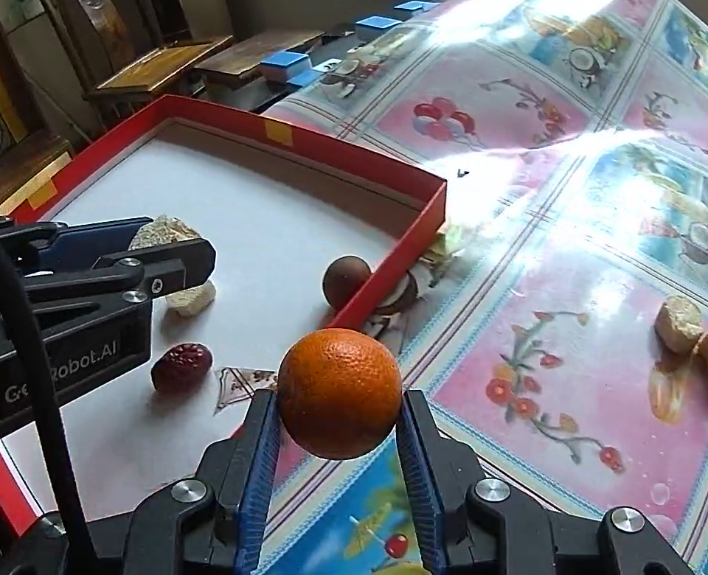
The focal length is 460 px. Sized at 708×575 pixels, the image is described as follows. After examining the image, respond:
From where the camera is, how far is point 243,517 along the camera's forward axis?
71 millimetres

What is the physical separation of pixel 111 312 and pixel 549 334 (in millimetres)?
185

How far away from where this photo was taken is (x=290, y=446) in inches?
7.15

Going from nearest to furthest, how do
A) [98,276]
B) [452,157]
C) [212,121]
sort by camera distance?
[98,276] < [452,157] < [212,121]

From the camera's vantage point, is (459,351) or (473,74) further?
(473,74)

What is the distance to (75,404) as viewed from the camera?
0.640 ft

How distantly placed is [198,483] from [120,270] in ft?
0.243

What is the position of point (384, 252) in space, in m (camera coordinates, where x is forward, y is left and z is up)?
(0.239, -0.016, 0.018)

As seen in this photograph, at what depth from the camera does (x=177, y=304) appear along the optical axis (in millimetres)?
211

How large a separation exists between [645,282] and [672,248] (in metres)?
0.039

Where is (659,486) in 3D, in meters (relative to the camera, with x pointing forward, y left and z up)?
(0.146, -0.130, -0.082)

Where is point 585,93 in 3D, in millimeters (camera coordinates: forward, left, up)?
(319, -194, 161)

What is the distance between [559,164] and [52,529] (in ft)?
1.071

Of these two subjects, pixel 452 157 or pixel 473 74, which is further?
pixel 473 74

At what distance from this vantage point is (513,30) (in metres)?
0.341

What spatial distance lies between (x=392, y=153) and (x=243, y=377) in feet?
0.613

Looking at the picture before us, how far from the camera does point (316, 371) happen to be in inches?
4.23

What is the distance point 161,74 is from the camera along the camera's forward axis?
1255mm

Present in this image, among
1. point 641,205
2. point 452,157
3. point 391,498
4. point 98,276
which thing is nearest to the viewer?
point 98,276

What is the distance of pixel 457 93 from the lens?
0.320 meters

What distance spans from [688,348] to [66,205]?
41.9 cm

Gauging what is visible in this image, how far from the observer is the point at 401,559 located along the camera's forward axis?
0.482 ft

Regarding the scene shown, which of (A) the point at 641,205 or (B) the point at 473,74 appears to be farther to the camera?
(B) the point at 473,74
